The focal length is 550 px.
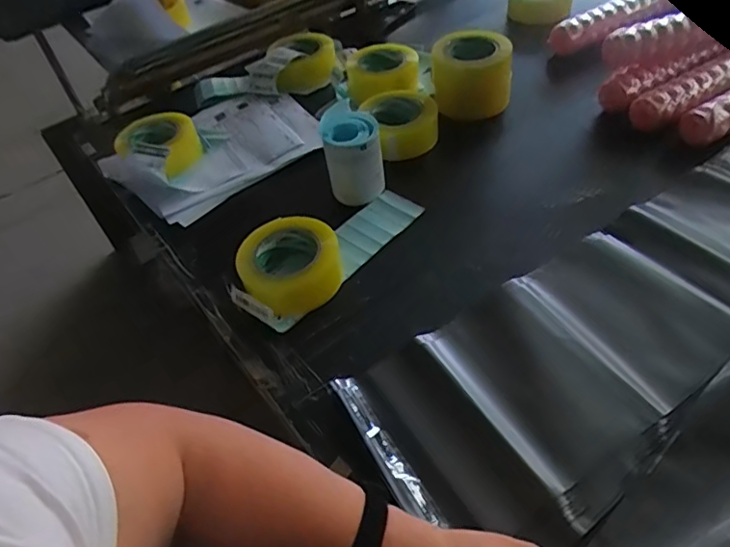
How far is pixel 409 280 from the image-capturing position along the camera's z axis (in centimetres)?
66.6

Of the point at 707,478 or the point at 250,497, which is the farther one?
the point at 707,478

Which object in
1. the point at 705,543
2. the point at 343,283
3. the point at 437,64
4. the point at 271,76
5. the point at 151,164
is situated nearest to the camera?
the point at 705,543

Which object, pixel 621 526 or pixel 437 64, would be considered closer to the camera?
pixel 621 526

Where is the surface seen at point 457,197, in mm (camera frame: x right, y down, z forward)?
(128, -104, 756)

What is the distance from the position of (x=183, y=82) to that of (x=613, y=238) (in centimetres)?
90.4

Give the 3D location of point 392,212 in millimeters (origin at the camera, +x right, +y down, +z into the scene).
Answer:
(38, -85, 761)

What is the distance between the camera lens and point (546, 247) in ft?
2.25

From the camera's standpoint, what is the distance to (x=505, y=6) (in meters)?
1.17

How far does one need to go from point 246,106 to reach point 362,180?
360 mm

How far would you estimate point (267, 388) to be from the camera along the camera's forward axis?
1.981ft

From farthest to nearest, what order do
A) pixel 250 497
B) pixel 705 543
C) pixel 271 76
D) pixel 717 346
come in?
pixel 271 76, pixel 717 346, pixel 705 543, pixel 250 497

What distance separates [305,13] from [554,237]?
2.718 ft

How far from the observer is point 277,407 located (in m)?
0.59

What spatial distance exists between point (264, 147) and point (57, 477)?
72.5 cm

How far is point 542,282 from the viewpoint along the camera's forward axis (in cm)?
64.6

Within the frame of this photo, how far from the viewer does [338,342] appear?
636mm

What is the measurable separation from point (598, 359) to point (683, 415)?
0.10 metres

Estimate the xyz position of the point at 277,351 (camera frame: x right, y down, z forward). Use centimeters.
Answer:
(-10.0, 9.0, 63.2)

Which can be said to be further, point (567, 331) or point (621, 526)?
point (567, 331)

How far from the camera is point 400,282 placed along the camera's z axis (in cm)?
66.5

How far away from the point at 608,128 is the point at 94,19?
41.99 inches

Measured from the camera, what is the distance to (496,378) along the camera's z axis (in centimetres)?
58.0
